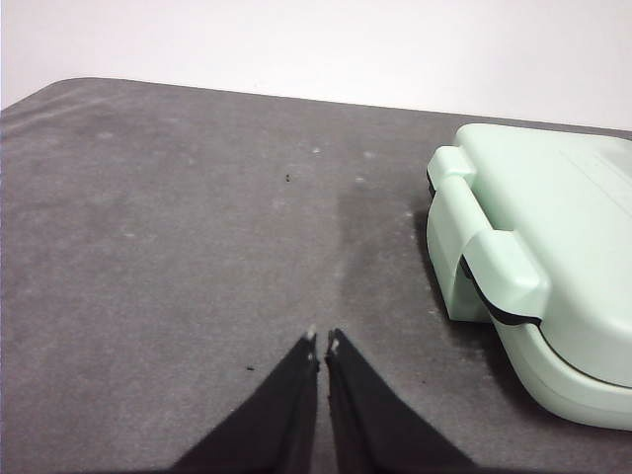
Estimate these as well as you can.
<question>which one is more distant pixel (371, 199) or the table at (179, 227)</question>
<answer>Pixel (371, 199).</answer>
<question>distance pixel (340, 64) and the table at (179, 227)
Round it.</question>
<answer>42 cm.</answer>
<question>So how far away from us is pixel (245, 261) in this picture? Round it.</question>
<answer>34 cm.</answer>
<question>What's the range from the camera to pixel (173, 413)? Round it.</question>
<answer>23 cm.</answer>
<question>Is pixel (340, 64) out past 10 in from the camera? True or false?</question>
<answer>True.</answer>
